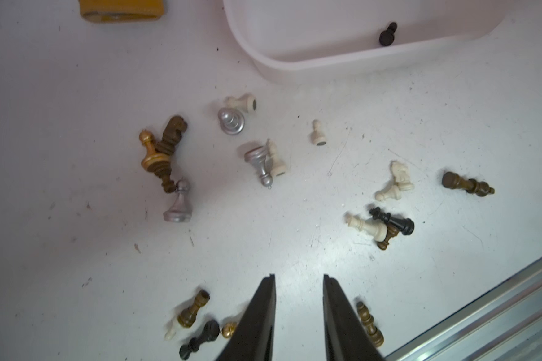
In a swap of the black pawn located at column 386, row 38 and the yellow wallet, is the black pawn located at column 386, row 38's trip across the image toward the right or left?

Left

To bring the yellow wallet and the gripper together by moving only the yellow wallet, which way should it go in the camera view: right or left?

Right

Pushing it toward the image centre, which direction does the brass-gold pawn located at column 367, row 317 go: right or left?

Left

